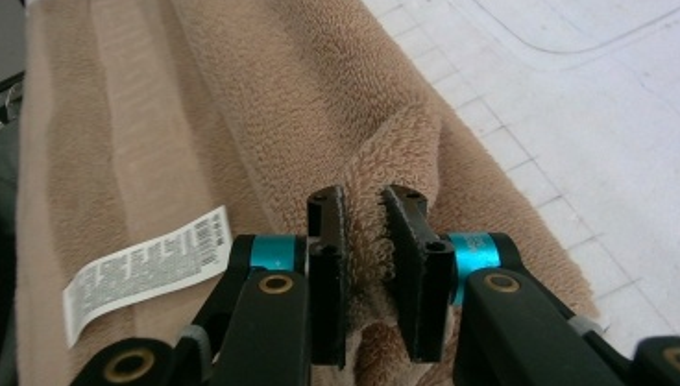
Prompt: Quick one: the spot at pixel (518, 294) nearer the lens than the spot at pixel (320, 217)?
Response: yes

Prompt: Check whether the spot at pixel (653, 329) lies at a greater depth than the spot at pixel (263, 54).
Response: no

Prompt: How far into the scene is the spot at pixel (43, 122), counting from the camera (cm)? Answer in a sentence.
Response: The distance from the camera to the spot at pixel (43, 122) is 24.6 centimetres.

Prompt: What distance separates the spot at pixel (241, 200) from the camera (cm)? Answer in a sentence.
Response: The estimated depth of the spot at pixel (241, 200) from the camera is 18.7 centimetres.

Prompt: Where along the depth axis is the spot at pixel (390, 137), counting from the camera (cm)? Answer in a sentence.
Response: From where the picture was taken, the spot at pixel (390, 137) is about 12.9 centimetres away.

